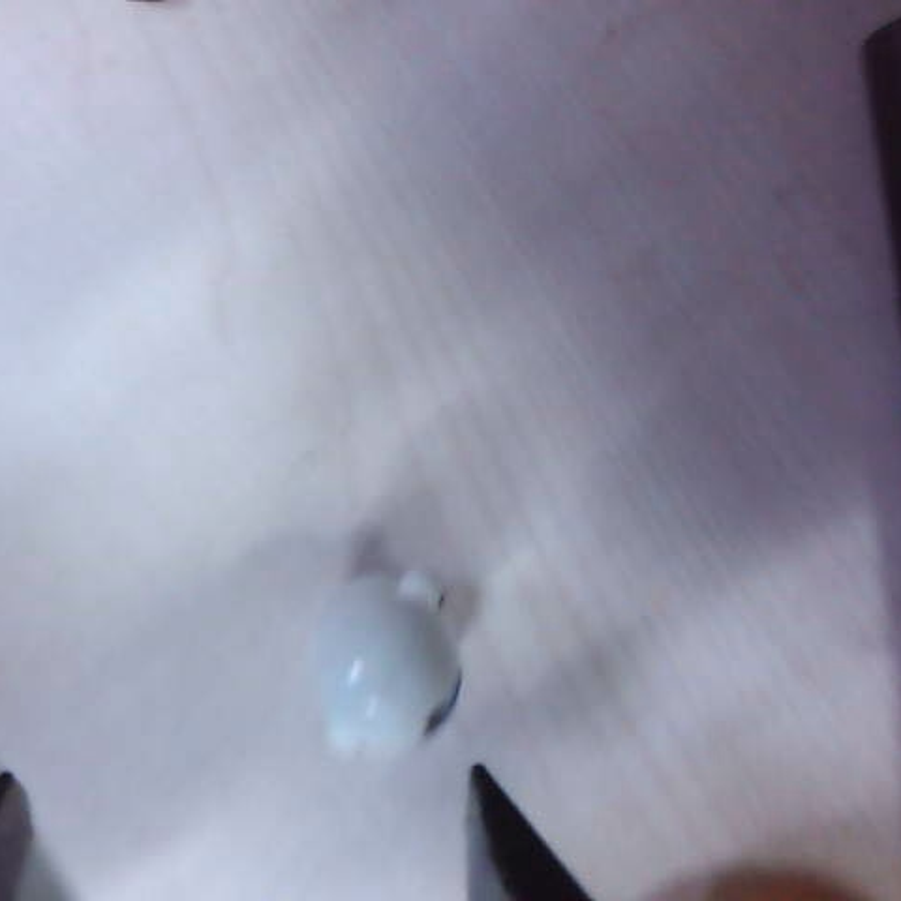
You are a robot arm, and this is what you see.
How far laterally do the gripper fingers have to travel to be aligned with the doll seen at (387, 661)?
It comes to 1.6 cm to the right.

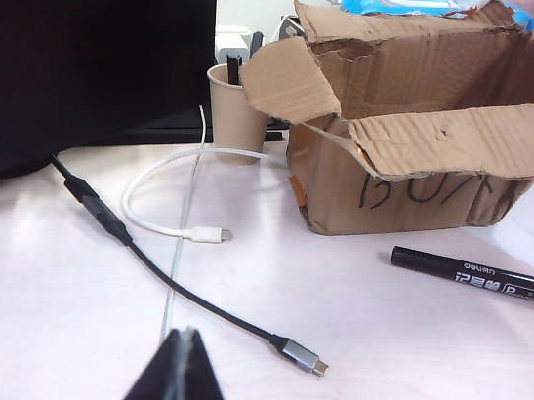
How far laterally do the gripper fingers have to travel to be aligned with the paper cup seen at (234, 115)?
It comes to 1.1 cm to the right.

